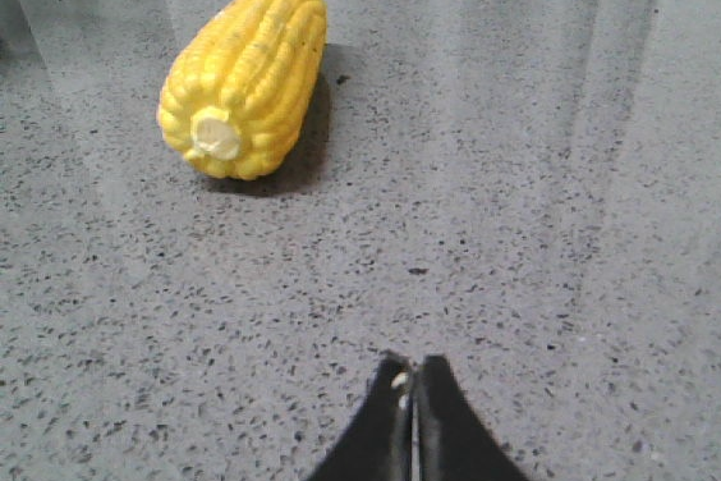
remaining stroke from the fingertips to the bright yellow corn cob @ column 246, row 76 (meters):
0.126
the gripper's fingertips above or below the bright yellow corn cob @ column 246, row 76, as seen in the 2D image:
below
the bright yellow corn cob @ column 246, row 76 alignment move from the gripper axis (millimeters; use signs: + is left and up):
57, 44
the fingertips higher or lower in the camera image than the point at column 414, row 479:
higher
